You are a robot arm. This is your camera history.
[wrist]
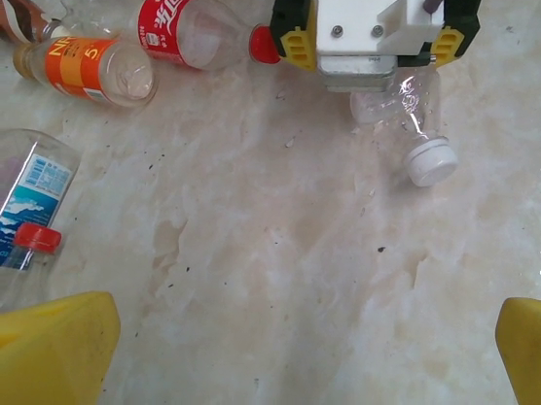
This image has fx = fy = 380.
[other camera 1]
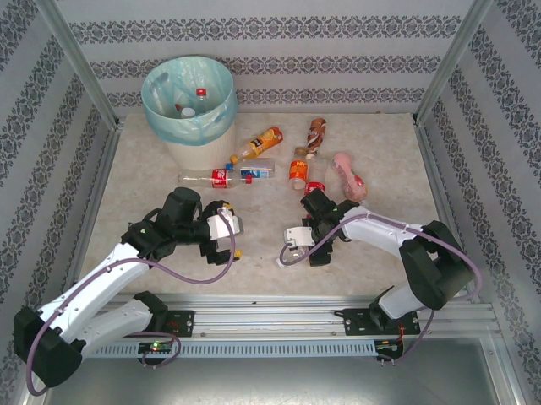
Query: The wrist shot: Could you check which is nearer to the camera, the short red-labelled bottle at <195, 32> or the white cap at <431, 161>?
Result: The white cap.
